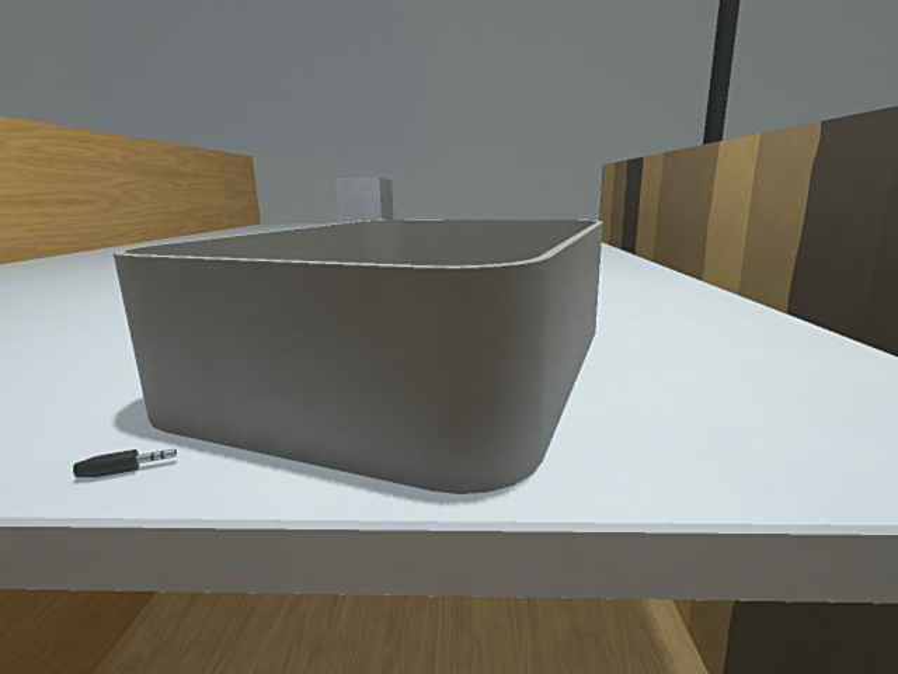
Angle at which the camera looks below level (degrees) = 16 deg
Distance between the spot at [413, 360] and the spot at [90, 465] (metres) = 0.13m
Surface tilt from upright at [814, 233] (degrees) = 0 deg
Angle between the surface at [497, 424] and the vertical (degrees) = 0 deg
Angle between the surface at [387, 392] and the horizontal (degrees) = 90 deg
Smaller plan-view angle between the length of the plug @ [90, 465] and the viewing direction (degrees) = 70 deg
